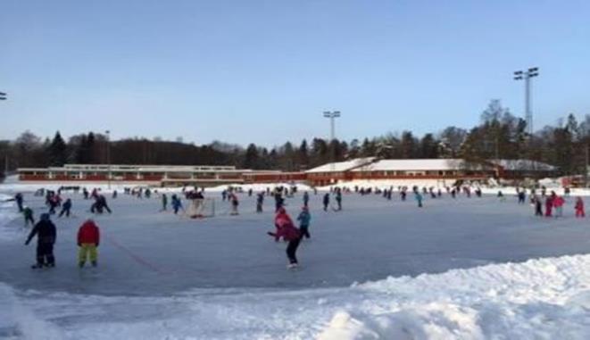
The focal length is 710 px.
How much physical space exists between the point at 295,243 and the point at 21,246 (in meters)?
8.44

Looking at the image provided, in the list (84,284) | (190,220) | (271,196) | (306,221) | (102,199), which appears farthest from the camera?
(271,196)

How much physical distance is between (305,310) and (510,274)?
14.3 ft

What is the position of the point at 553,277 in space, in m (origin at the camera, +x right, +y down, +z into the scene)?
(4.20, 1.74, 11.51)

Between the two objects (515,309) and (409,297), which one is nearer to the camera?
(515,309)

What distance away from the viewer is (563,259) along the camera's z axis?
1334 centimetres

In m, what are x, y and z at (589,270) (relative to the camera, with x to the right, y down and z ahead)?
(5.01, 1.71, 12.05)

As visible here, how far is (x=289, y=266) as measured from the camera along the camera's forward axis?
45.3 feet

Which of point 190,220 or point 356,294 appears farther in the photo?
point 190,220

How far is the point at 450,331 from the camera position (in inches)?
228

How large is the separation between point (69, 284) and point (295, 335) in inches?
241

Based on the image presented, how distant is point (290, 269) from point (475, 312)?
7562 mm

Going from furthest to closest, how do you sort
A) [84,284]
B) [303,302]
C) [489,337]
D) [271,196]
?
1. [271,196]
2. [84,284]
3. [303,302]
4. [489,337]

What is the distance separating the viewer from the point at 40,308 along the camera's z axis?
9.55 metres

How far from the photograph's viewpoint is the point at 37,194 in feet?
245

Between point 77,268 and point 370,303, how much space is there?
22.5 ft

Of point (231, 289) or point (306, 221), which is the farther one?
point (306, 221)

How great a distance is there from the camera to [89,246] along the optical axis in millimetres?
14156

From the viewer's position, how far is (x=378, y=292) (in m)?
10.6

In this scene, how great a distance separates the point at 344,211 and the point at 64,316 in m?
28.4

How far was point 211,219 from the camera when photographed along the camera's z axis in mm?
31125

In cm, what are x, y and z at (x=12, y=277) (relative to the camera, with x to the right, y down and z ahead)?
(-506, 192, 1271)

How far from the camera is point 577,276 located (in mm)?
11547
